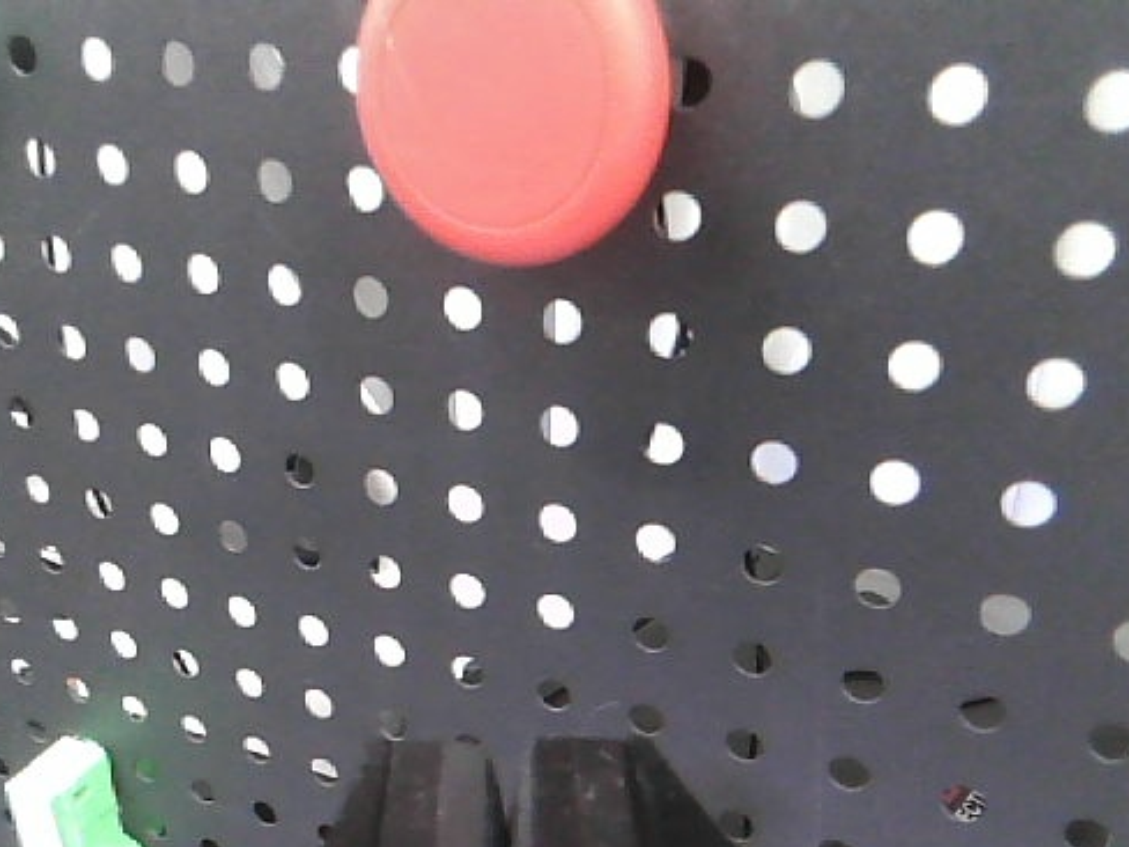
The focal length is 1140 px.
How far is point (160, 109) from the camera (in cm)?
19.3
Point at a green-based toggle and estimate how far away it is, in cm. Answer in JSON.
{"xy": [72, 829], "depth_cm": 25.1}
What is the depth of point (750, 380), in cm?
16.6
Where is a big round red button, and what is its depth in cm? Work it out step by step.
Pixel: (512, 114)
Edge pixels: (362, 133), (667, 133)
Apparent size = 667 - 362 = 305 px
Physical size ~ 3.9 cm
Depth = focal length * physical size / apparent size = 1140 * 3.9 / 305 = 14.6 cm
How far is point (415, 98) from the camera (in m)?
0.142
